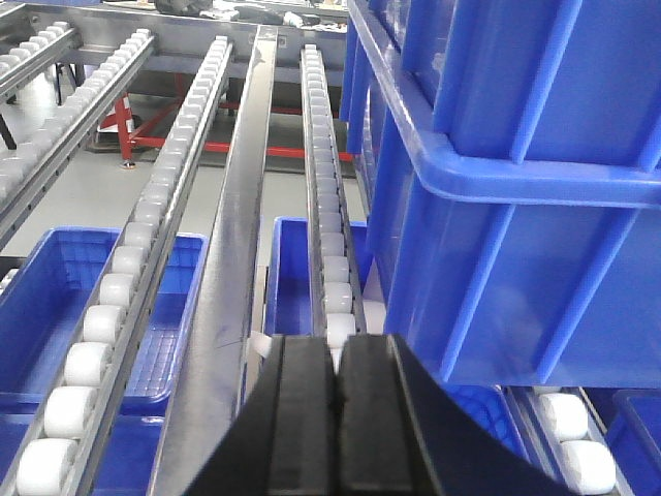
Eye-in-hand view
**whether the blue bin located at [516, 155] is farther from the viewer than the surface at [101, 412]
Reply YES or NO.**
NO

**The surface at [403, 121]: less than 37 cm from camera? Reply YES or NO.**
YES

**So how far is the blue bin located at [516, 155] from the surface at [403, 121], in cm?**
Straight line: 7.0 cm.

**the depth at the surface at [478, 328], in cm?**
30.7 cm.

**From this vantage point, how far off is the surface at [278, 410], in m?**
Roughly 0.087 m from the viewpoint.

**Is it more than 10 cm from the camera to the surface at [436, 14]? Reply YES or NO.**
YES

